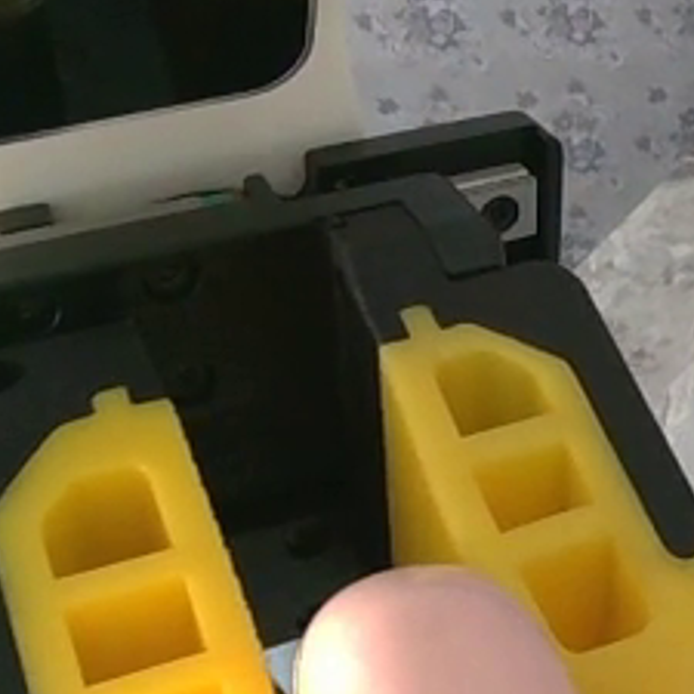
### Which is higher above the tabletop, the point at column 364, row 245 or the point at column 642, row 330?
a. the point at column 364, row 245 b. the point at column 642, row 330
a.

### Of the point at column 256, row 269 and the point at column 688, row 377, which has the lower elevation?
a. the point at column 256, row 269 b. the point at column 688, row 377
b.

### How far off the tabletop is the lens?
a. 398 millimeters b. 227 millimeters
a.

